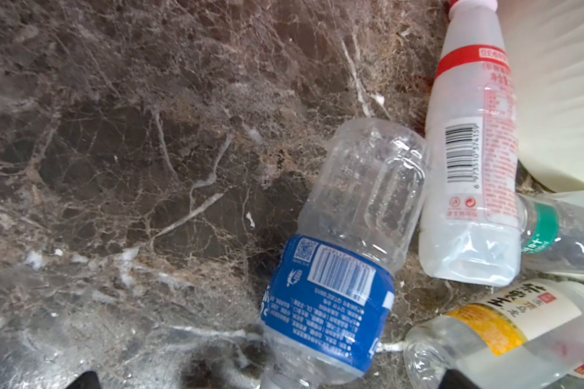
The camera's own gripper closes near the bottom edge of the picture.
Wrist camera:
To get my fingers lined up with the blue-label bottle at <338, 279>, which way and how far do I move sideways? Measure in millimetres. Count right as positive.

34

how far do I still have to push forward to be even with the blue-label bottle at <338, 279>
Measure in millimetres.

66

